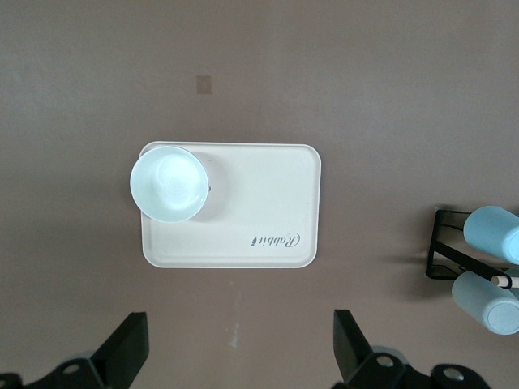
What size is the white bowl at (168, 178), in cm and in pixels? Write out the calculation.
Physical size ≈ 11.9 cm
Opposite edges: (130, 184), (208, 184)
Size in pixels = 208 − 130 = 78 px
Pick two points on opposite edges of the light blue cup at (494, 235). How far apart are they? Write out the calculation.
Physical size ≈ 6.8 cm
Opposite edges: (488, 253), (504, 210)
Size in pixels = √((504 − 488)² + (253 − 210)²) = 46 px
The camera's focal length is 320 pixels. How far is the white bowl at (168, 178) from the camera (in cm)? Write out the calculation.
Distance = focal length × physical size ÷ size in pixels = 320 × 11.9 ÷ 78 = 48.8 cm
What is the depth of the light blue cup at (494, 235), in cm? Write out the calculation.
Distance = focal length × physical size ÷ size in pixels = 320 × 6.8 ÷ 46 = 47.3 cm
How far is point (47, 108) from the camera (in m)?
0.507
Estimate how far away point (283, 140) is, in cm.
53.6
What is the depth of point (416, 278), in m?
0.591
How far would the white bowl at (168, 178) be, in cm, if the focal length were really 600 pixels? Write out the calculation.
Distance = focal length × physical size ÷ size in pixels = 600 × 11.9 ÷ 78 = 91.5 cm
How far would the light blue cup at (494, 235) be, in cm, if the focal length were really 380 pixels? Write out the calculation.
Distance = focal length × physical size ÷ size in pixels = 380 × 6.8 ÷ 46 = 56.2 cm
